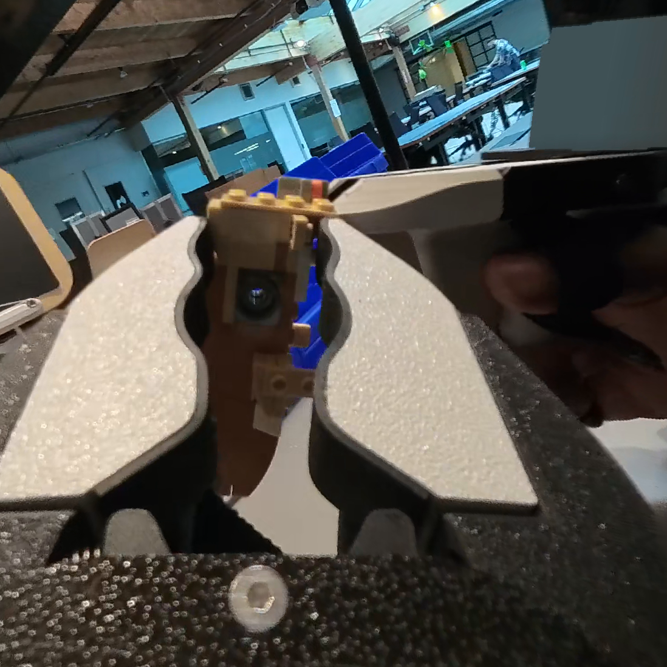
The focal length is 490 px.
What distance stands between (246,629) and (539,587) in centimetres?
3.2

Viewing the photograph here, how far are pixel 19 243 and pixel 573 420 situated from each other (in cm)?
74.7

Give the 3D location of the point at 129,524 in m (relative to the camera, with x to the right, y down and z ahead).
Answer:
(-0.025, 0.022, 0.059)

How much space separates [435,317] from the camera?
0.316 feet

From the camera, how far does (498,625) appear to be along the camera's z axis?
0.179 ft

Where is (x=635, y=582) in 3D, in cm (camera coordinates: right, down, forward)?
(3.2, 2.6, 6.4)

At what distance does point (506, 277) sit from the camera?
0.519 ft

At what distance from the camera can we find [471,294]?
164mm

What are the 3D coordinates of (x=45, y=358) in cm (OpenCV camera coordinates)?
(-4.9, 0.4, 7.7)

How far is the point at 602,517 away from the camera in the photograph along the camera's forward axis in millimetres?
70

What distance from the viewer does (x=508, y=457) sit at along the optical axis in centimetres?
7.4

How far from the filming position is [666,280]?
0.573 ft

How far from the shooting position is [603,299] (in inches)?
6.63

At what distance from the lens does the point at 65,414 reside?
7.0cm
